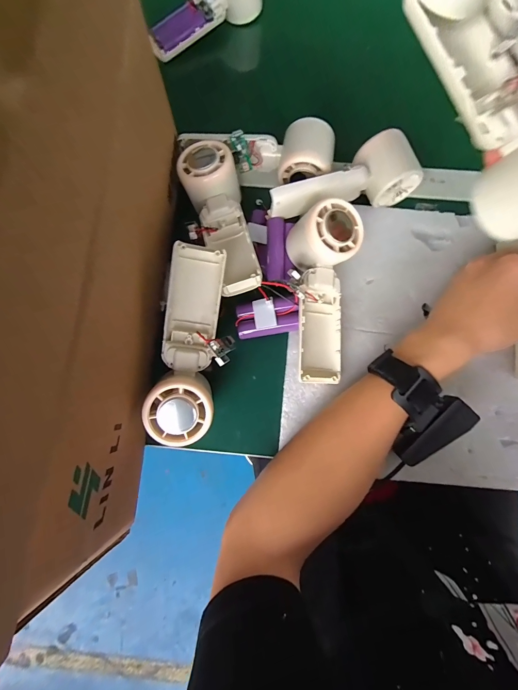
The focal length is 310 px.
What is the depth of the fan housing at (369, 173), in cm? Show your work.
Edge pixels: (270, 216), (409, 144)
Real size ≈ 16.3 cm
Apparent size = √((409 − 270)² + (216 − 144)²) = 157 px
Distance = focal length × real size ÷ apparent size = 310 × 16.3 ÷ 157 = 32.2 cm
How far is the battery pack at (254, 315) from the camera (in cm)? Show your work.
Edge pixels: (235, 323), (298, 311)
Real size ≈ 6.4 cm
Apparent size = √((298 − 235)² + (323 − 311)²) = 64 px
Distance = focal length × real size ÷ apparent size = 310 × 6.4 ÷ 64 = 31.0 cm
